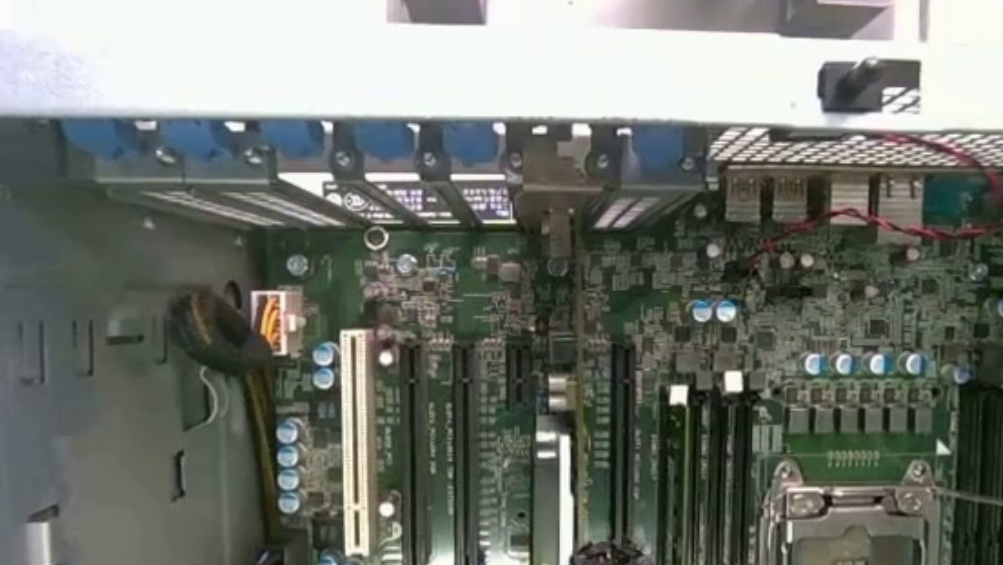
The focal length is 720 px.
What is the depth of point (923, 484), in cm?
29.3
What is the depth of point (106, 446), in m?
0.184
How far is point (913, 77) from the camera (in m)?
0.133
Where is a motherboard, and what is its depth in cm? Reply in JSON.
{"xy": [502, 398], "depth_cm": 28.3}
